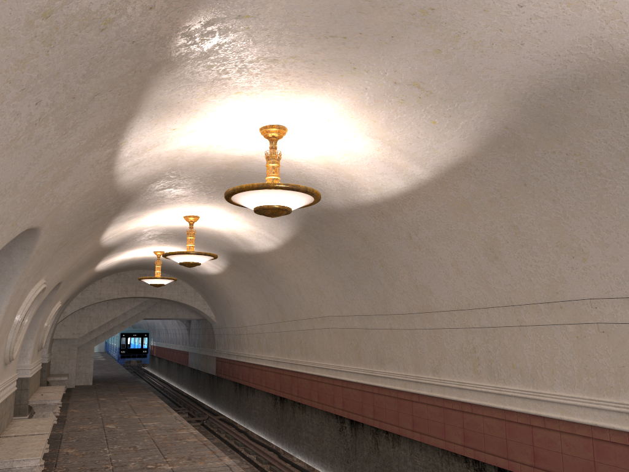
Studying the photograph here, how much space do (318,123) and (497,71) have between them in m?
1.99

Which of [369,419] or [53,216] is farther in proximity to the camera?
[369,419]

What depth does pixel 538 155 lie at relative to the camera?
4765 millimetres

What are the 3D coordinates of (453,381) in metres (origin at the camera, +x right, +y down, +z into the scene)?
(1.86, 1.95, 7.26)

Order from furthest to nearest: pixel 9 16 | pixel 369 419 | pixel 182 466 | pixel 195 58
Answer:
pixel 369 419 > pixel 182 466 > pixel 195 58 > pixel 9 16

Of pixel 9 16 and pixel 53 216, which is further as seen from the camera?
pixel 53 216

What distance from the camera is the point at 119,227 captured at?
30.5 feet

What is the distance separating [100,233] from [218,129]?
4.23 metres

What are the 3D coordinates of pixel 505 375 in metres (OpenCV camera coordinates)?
(2.24, 1.64, 6.38)

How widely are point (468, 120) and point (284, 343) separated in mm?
9534

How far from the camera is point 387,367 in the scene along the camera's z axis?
8.87 meters

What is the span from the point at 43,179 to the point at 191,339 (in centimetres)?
2189

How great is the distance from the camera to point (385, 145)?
5780mm

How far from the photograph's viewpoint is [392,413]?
341 inches

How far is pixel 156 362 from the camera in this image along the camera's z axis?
3671 cm

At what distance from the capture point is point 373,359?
9.27 m

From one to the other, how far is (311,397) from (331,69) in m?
8.70

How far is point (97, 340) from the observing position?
66.4 ft

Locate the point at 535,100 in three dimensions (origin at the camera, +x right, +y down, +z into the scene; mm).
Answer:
(1739, -1063, 4277)

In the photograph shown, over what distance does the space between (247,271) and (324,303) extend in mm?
3231

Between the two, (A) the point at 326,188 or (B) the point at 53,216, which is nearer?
(B) the point at 53,216

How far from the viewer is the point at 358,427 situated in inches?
389

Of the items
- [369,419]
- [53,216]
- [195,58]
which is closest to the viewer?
[195,58]
